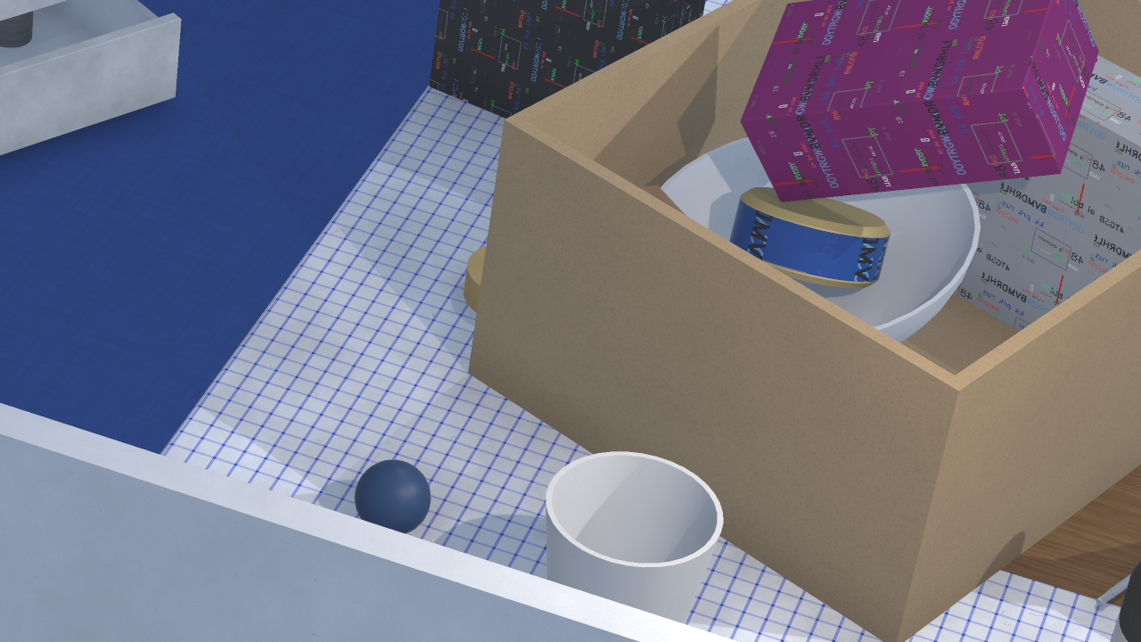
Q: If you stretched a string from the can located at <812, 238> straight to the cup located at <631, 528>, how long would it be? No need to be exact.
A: 0.2 metres
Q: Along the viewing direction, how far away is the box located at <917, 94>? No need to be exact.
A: 1.9 metres
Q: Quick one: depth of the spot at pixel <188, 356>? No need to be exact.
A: 3.0 metres
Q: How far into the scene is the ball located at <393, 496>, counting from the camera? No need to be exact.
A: 1.8 metres
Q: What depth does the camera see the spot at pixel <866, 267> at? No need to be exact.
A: 1.9 metres
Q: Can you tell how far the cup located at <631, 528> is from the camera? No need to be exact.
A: 1.8 metres
